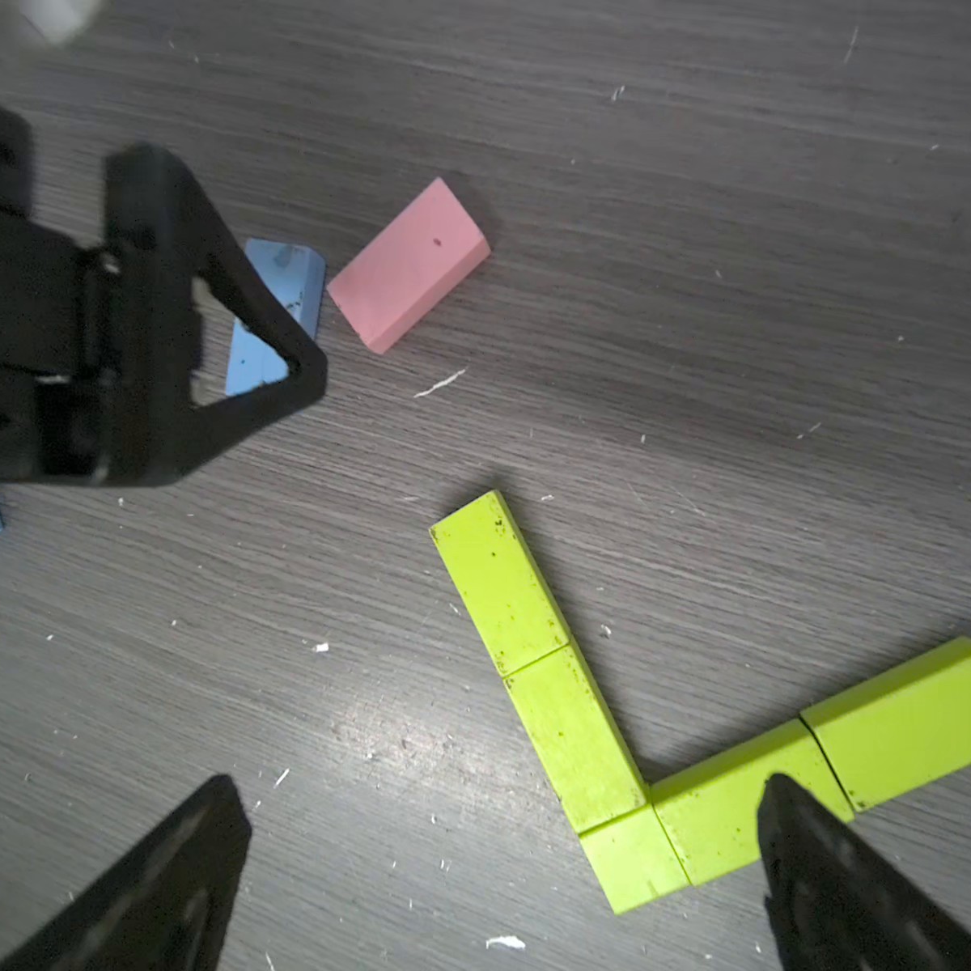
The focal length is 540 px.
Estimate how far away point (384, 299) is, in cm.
21.3
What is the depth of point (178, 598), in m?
0.25
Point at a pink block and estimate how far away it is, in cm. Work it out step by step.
Pixel: (420, 257)
Endpoints: (349, 323), (466, 213)
Size in the image = √((466 − 349)² + (323 − 213)²) = 161 px
Actual size ≈ 6.0 cm
Depth = focal length × actual size ÷ size in the image = 540 × 6.0 ÷ 161 = 20.1 cm
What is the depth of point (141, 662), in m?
0.25
